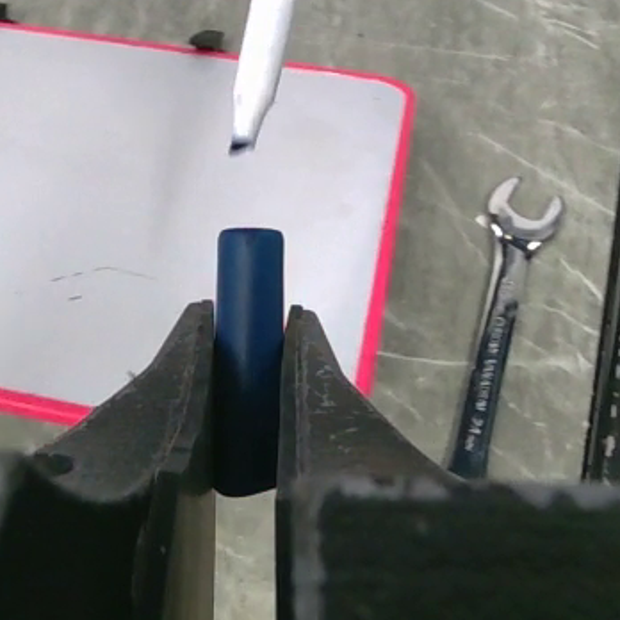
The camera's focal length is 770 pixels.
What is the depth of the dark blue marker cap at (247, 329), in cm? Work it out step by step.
Physical size ≈ 4.1 cm
Edge pixels: (243, 496), (251, 229)
Apparent size = √((251 - 243)² + (496 - 229)²) = 267 px
Depth = focal length · physical size / apparent size = 770 · 4.1 / 267 = 11.8 cm
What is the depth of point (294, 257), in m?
0.312
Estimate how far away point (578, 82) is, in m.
0.485
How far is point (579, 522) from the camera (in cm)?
3.4
